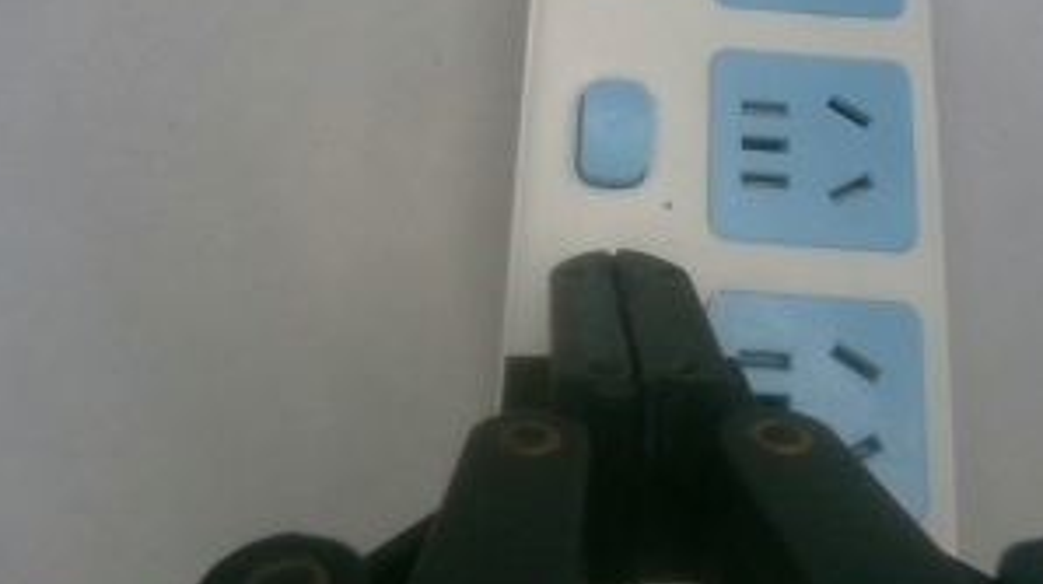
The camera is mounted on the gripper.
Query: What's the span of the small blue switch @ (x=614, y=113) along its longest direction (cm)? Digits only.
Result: 1.8
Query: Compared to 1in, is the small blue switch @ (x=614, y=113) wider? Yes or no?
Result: no
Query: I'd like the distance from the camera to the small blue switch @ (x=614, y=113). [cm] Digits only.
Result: 12.5
